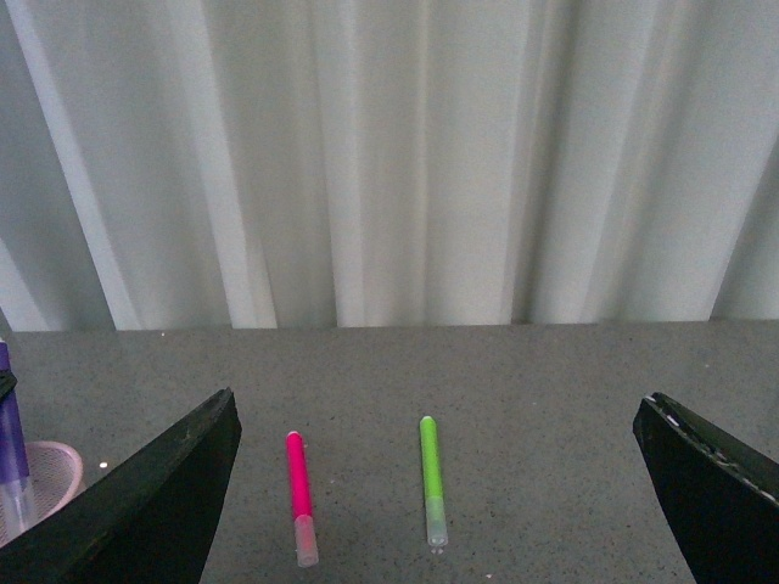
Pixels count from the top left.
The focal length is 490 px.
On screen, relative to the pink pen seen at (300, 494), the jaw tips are higher.
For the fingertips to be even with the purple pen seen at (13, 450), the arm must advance 15.5 cm.
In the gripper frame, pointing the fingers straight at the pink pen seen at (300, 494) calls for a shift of 8.4 cm to the left and 27.5 cm down.
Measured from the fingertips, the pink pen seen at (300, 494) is 34.6 cm away.
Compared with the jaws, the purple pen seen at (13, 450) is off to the left.
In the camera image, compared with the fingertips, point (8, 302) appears higher.
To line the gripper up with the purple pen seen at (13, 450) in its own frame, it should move 26.5 cm to the left and 18.5 cm down.
